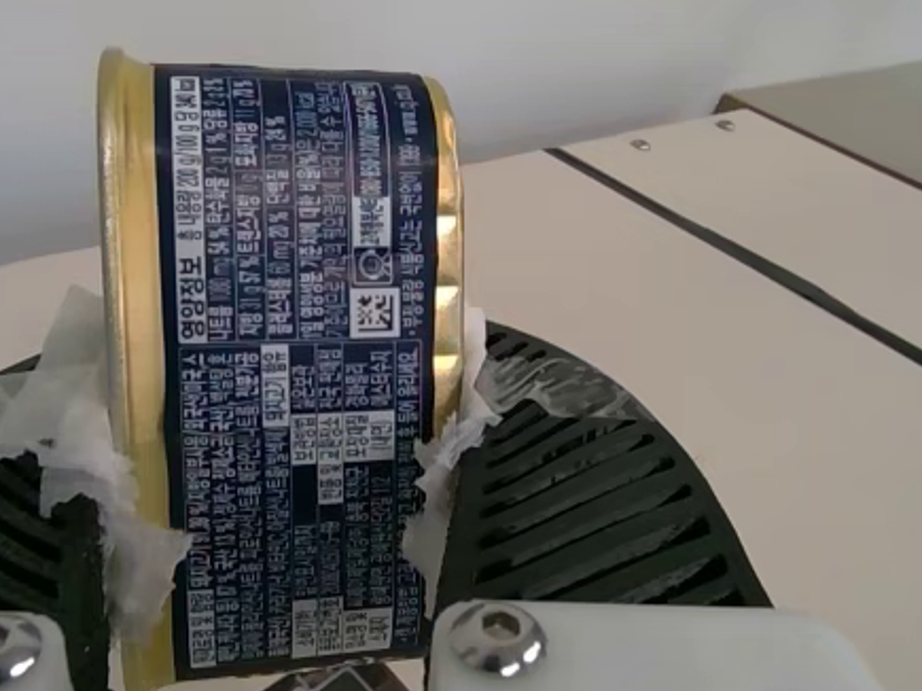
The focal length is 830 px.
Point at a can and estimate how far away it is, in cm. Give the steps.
Position in the image: (282, 204)
Edges: (275, 70), (299, 665)
Size in the image = √((299 - 275)² + (665 - 70)²) = 595 px
True size ≈ 7.9 cm
Distance = focal length × true size / size in the image = 830 × 7.9 / 595 = 11.0 cm
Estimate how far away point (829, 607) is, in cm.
26.7
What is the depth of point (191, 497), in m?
0.105
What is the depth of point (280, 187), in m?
0.103
